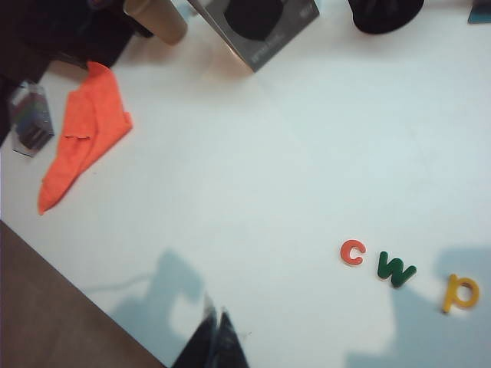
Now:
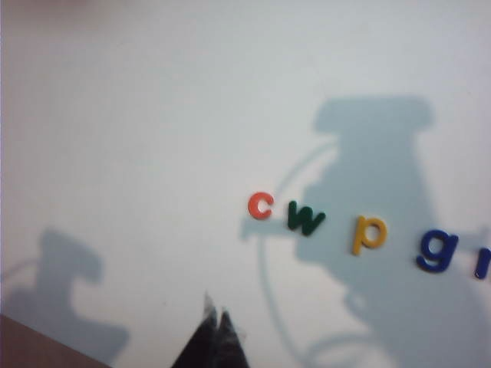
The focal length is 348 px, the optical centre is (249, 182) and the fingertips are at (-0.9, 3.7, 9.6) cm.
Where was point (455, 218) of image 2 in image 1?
out of view
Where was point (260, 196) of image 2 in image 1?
[353, 244]
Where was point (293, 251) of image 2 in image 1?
[380, 298]
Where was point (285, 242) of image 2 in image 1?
[373, 289]
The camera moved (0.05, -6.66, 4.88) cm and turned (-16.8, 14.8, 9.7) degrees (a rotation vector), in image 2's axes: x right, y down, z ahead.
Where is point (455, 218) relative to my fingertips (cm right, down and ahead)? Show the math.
Match in image 1: out of view, so can't triangulate
Estimated depth ~ 26.6 cm
Right of the camera ~ 15.6 cm
Down from the camera ~ 2.7 cm
Offset = (right, down, depth) - fingertips = (15.6, 2.7, 26.6) - (-0.9, 3.7, 9.6) = (16.5, -1.0, 17.0) cm
Between the fingers? no
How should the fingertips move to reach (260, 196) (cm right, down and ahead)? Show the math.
Match in image 1: (353, 244)
Lens distortion: small
Without the rotation = (353, 244) rotated by (16.8, -14.8, -9.7) degrees = (260, 130)
Parallax in y = 130 - 196 = -66 px
Pixels from centre = 130 - 182 = -52 px
Depth = (focal length * move down - pixels from centre * move ahead) / parallax = (348 * (-6.66) - (-52) * 4.88) / (-66) = (-2317.68 - (-253.76)) / (-66) = -2063.92 / (-66) = 31.3 cm
Right of the camera = (x - centre x) * depth / focal length = (260 - 249) * 31.3 / 348 = 1.0 cm
Down from the camera = (y - centre y) * depth / focal length = (196 - 182) * 31.3 / 348 = 1.3 cm
Offset = (right, down, depth) - fingertips = (1.0, 1.3, 31.3) - (-0.9, 3.7, 9.6) = (1.9, -2.4, 21.7) cm
Between the fingers? no
